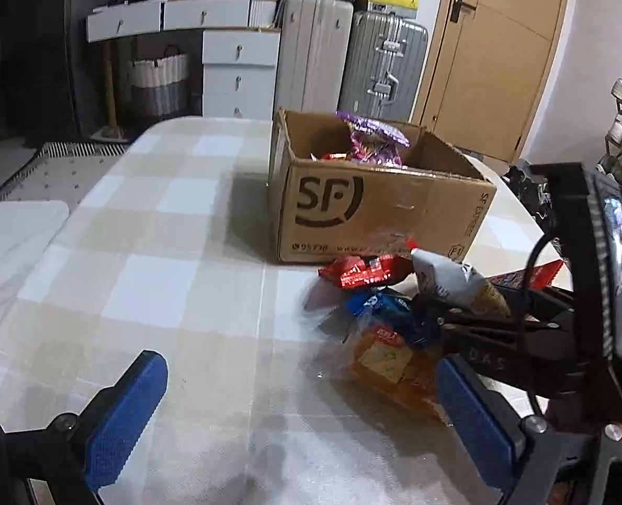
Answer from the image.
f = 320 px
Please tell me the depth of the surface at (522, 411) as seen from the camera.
About 235 millimeters
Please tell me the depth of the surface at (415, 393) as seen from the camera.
About 220 millimeters
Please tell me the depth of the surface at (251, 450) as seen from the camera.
About 196 millimeters
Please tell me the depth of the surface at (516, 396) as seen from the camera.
About 248 millimeters
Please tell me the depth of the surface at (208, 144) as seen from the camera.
About 540 millimeters
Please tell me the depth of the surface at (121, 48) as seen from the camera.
About 1435 millimeters
